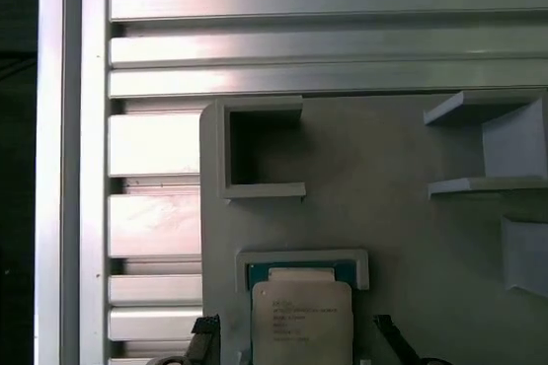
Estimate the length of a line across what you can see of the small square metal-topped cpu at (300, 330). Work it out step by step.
True span ~ 4.3 cm
Edges: (252, 330), (352, 330)
Span in the image = 352 - 252 = 100 px
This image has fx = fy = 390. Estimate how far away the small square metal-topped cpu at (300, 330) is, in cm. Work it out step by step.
Depth = focal length * true span / span in the image = 390 * 4.3 / 100 = 16.8 cm
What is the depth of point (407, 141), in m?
0.186
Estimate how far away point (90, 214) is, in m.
0.194
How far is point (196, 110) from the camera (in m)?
0.198
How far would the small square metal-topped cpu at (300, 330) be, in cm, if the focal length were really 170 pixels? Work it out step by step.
Depth = focal length * true span / span in the image = 170 * 4.3 / 100 = 7.3 cm
